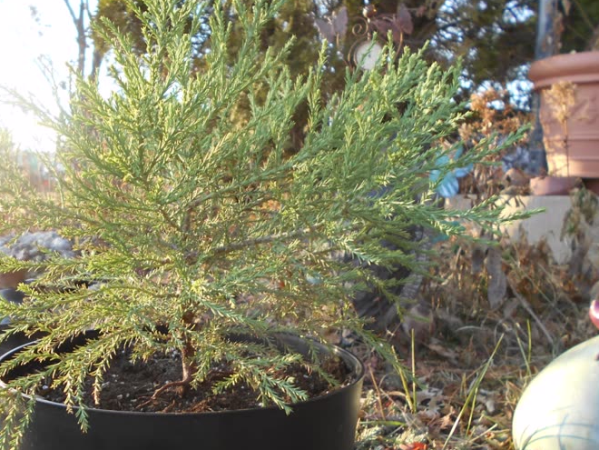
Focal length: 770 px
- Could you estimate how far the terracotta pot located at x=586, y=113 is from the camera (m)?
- approx. 1.78 metres
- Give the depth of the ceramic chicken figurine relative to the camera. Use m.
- approx. 0.86 metres
